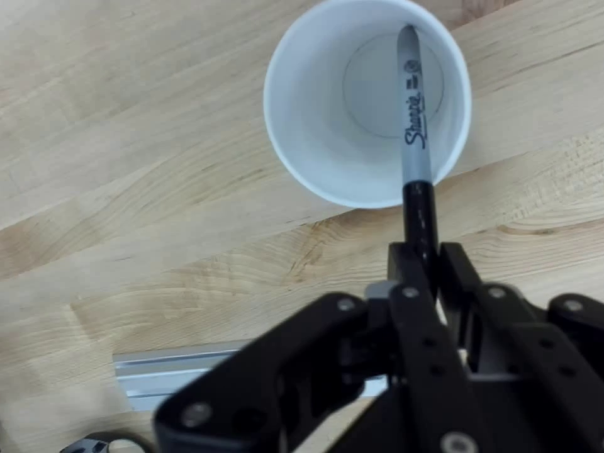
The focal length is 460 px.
Prompt: Find the depth of pixel x=270, y=402. Answer in centimetres.
Response: Approx. 9.0 centimetres

Prompt: Check if pixel x=592, y=97 is closer to camera than pixel x=226, y=317. Yes or no?
Response: Yes

Prompt: Is pixel x=153, y=319 more remote from the camera than pixel x=540, y=207? Yes or no?
Response: Yes

Prompt: how far is it pixel x=592, y=97 to pixel x=226, y=317
Answer in centimetres.
Response: Approx. 31.3 centimetres

